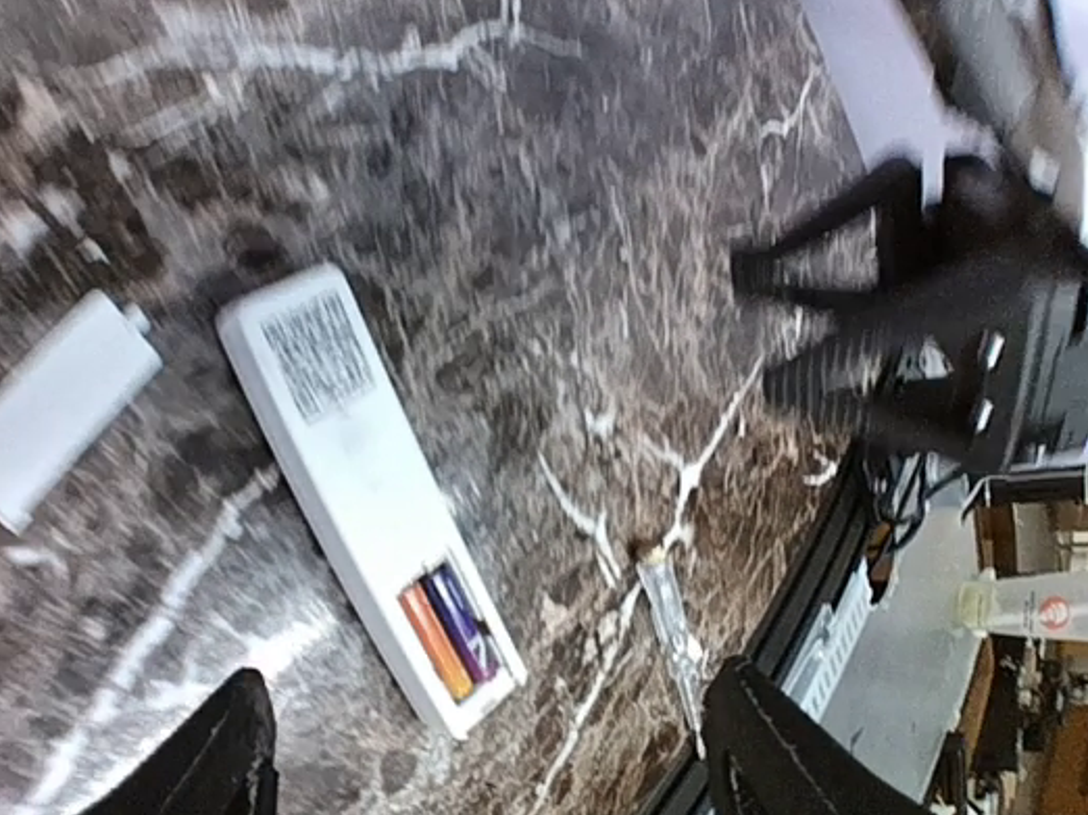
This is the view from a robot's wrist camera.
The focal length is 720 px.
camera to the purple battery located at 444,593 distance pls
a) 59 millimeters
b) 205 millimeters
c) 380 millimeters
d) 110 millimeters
b
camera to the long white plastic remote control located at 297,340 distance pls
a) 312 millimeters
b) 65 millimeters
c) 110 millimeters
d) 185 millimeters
d
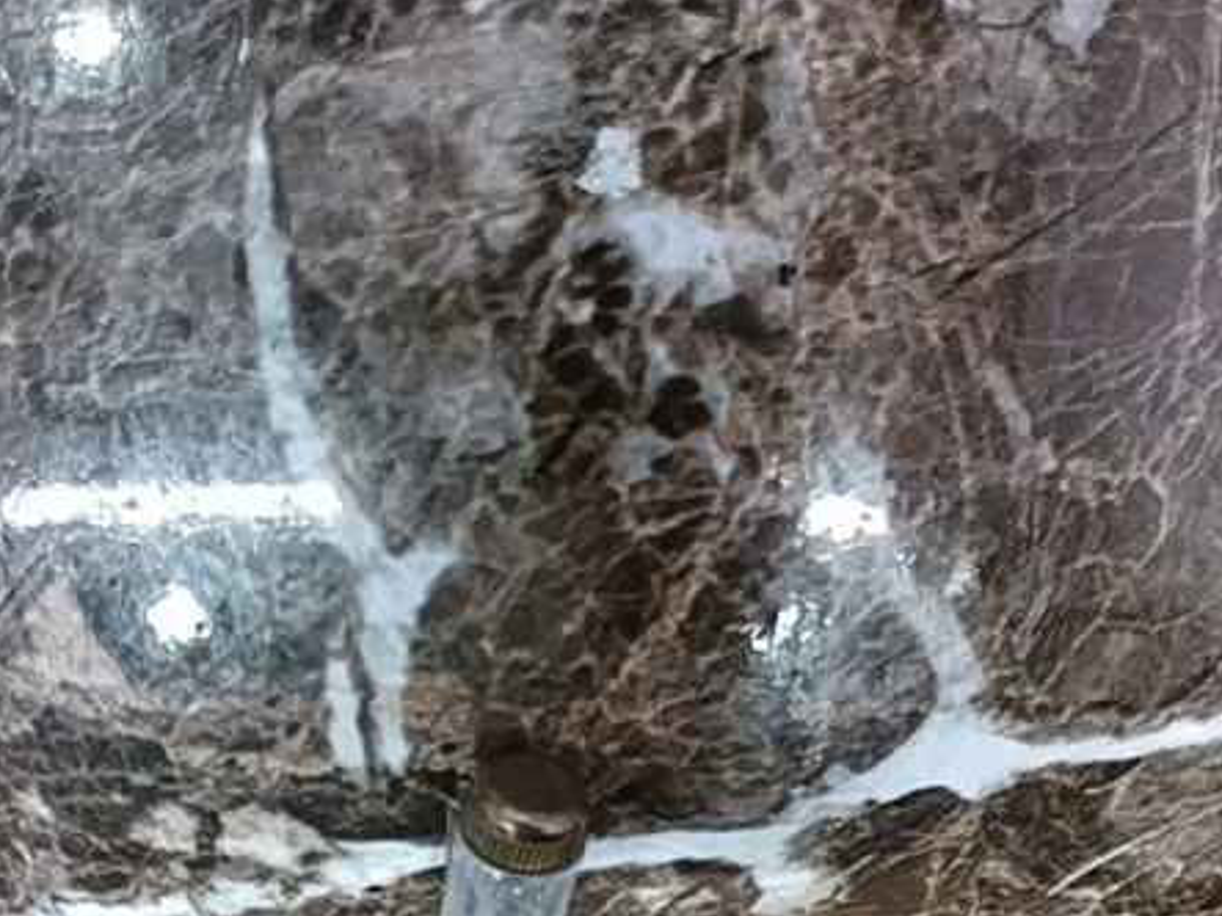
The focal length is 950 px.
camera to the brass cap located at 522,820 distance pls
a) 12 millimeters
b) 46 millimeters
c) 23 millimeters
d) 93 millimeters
d
